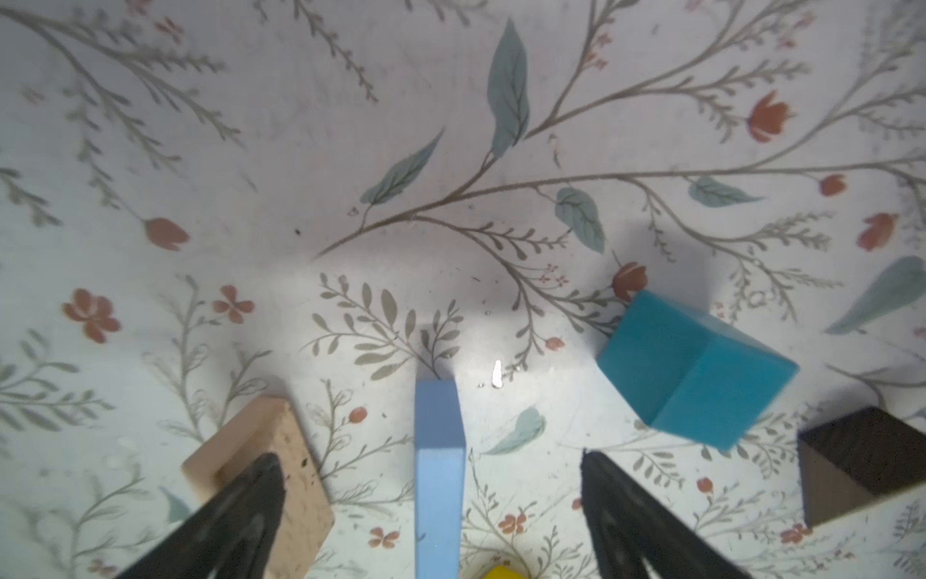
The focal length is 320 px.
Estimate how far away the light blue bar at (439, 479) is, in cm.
9.1
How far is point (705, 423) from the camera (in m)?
0.09
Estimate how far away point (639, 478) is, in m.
0.14
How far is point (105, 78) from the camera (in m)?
0.08
